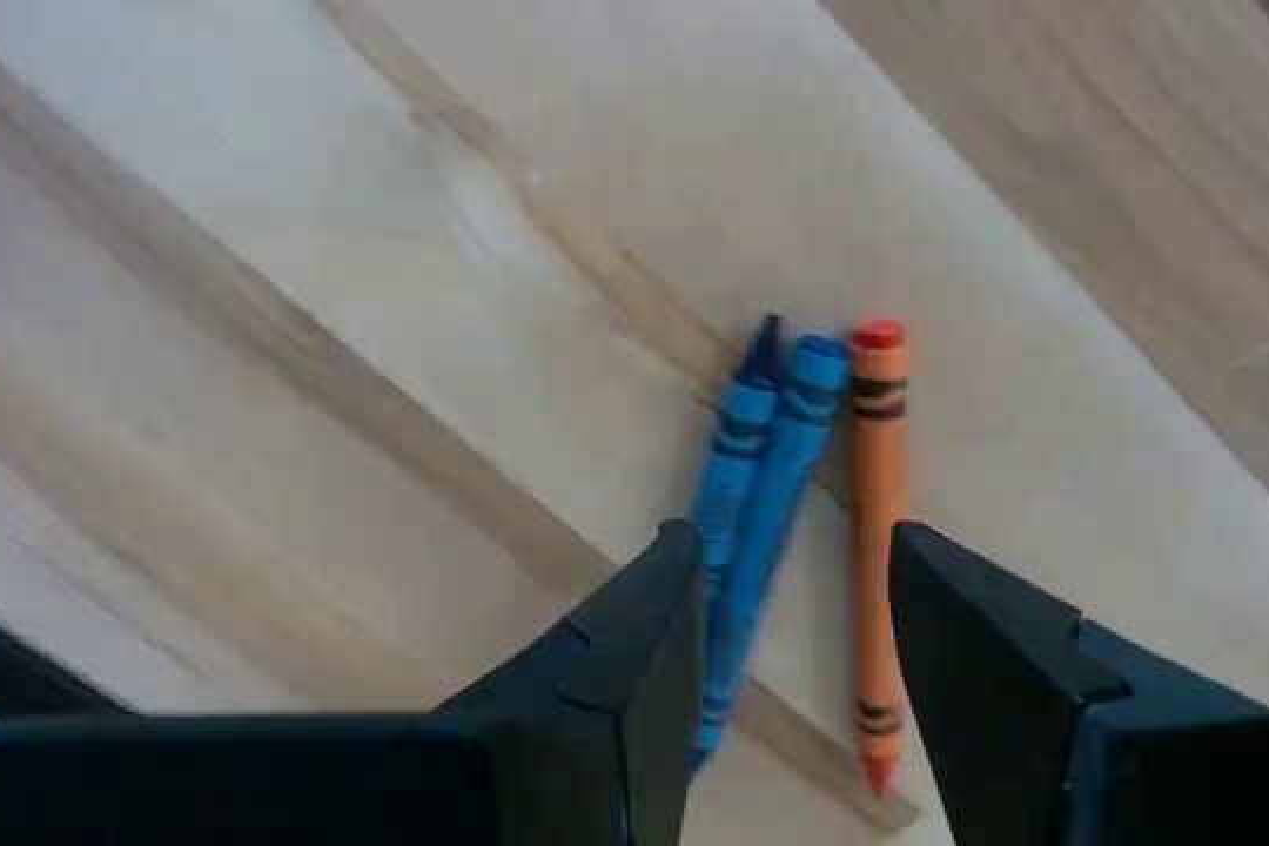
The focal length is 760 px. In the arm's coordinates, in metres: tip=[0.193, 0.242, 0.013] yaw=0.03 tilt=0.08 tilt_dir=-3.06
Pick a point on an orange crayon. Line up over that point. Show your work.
Orange crayon: at (880, 356)
Going straight down, the gripper lands at: (810, 503)
Offset right in the image ~ 0.010 m
Offset up in the image ~ 0.025 m
Image right, in the arm's axes = (cos(yaw), sin(yaw)) = (cos(0.03), sin(0.03)) = (1.000, 0.030)
Image up, in the arm's axes = (-sin(yaw), cos(yaw)) = (-0.030, 1.000)
Move = offset right * image right + offset up * image up = 0.010 * (1.000, 0.030) + 0.025 * (-0.030, 1.000) = (0.009, 0.025) m
Goal = tip + move = (0.193, 0.242) + (0.009, 0.025) = (0.202, 0.267) m
Distance to move = sqrt(0.009**2 + 0.025**2) = 0.027 m
Lined up to begin with (within 0.02 m)? 0.027 >= 0.02, so no
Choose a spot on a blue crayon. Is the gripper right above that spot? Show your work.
Blue crayon: at (823, 356)
Going straight down, the gripper lands at: (810, 503)
Offset right in the image ~ 0.001 m
Offset up in the image ~ 0.025 m
Image right, in the arm's axes = (cos(yaw), sin(yaw)) = (cos(0.03), sin(0.03)) = (1.000, 0.030)
Image up, in the arm's axes = (-sin(yaw), cos(yaw)) = (-0.030, 1.000)
Move = offset right * image right + offset up * image up = 0.001 * (1.000, 0.030) + 0.025 * (-0.030, 1.000) = (0.000, 0.025) m
Goal = tip + move = (0.193, 0.242) + (0.000, 0.025) = (0.193, 0.267) m
Distance to move = sqrt(0.000**2 + 0.025**2) = 0.025 m
Lined up (within 0.02 m)? 0.025 >= 0.02, so no
